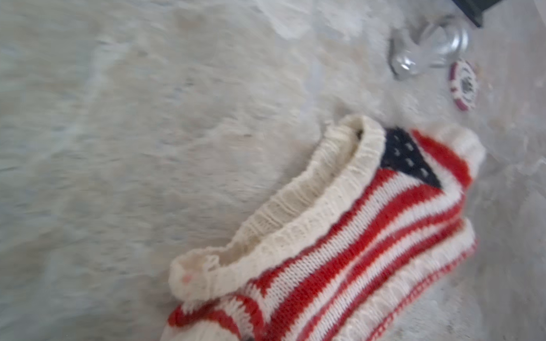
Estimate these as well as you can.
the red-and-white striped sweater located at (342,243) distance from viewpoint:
0.12 m
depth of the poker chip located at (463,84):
0.25 m
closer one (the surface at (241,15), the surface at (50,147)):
the surface at (50,147)
